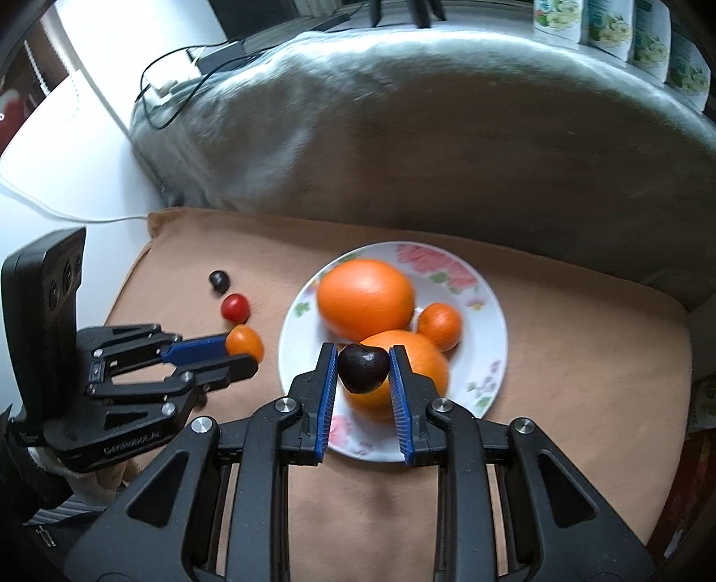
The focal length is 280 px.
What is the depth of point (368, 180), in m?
0.210
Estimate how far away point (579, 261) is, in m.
0.194
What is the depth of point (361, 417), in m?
0.193
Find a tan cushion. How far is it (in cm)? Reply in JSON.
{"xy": [559, 403], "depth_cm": 16.3}
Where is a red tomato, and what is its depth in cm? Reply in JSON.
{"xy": [235, 307], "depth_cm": 26.8}
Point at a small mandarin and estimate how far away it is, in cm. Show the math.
Position in the image: (439, 325)
Endpoints: (423, 310), (460, 339)
Size in pixels = √((460 - 423)² + (339 - 310)²) = 47 px
Real size ≈ 3.5 cm
Depth = focal length × real size / size in pixels = 280 × 3.5 / 47 = 20.9 cm
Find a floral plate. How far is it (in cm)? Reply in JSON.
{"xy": [487, 313], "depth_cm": 19.4}
